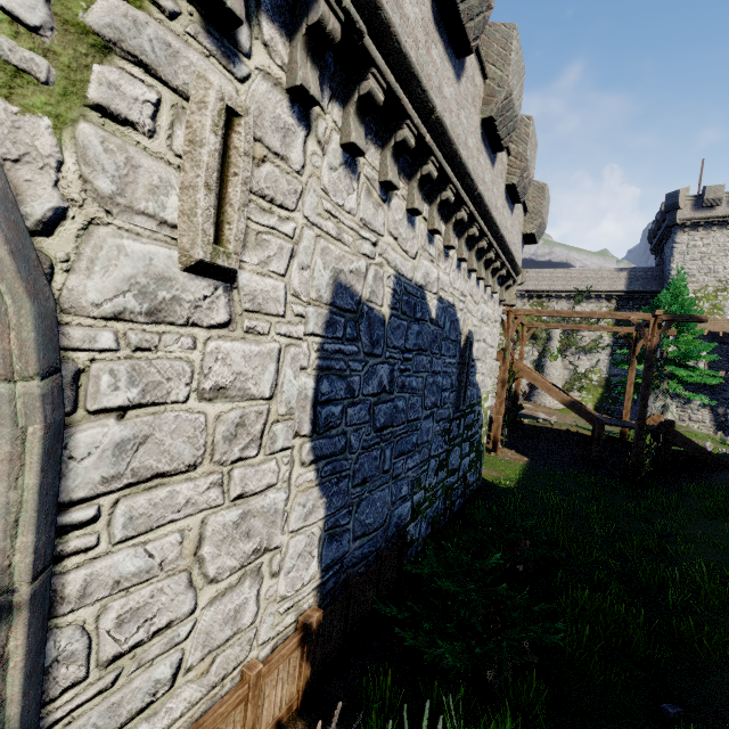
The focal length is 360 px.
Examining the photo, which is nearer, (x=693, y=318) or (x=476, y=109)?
(x=476, y=109)

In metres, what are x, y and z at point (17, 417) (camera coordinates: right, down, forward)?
(-1.88, 0.29, 1.97)

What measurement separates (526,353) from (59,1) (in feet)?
158

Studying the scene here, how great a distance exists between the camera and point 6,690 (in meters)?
2.06

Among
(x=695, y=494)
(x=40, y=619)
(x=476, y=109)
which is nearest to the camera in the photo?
(x=40, y=619)

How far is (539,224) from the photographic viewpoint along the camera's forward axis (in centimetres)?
1343

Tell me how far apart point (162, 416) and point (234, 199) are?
6.22 feet

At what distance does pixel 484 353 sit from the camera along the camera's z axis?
1255 centimetres

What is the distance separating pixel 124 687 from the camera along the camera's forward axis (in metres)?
2.88

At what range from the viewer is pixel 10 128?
1.99m

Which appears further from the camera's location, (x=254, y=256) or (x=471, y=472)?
(x=471, y=472)

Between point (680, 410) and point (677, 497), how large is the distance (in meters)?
27.7

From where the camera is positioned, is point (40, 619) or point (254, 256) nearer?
point (40, 619)

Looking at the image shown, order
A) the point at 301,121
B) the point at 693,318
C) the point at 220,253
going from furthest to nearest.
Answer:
1. the point at 693,318
2. the point at 301,121
3. the point at 220,253

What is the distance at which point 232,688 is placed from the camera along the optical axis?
3789mm

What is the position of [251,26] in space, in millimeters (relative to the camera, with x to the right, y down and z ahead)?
(-994, -2962, 3197)

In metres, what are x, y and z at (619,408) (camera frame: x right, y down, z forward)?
(27.98, 4.82, 40.06)

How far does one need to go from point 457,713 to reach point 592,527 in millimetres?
8800

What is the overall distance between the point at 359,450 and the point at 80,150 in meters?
4.73

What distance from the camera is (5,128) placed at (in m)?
1.97

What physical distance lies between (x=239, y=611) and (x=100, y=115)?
4499mm

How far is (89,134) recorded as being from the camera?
90.1 inches

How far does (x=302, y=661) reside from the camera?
4.67 m
